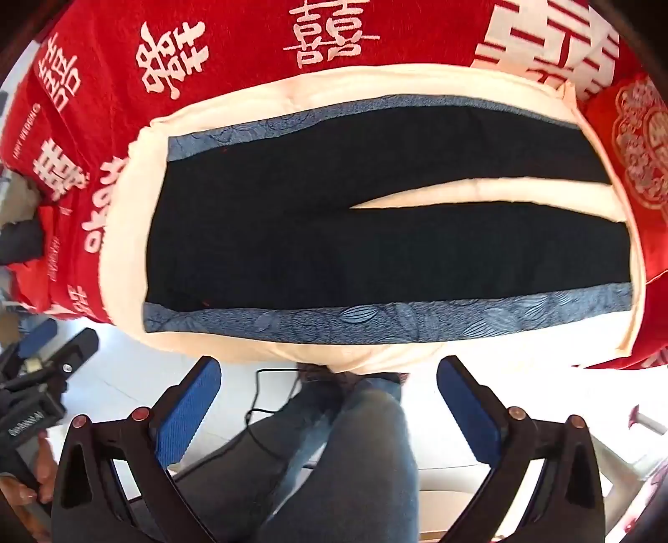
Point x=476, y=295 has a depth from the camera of 10 in.
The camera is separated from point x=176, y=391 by 3 in.
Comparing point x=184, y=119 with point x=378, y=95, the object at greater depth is point x=184, y=119.
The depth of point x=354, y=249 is 11 in.
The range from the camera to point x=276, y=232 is 12 in.
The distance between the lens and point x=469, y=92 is 11 in.
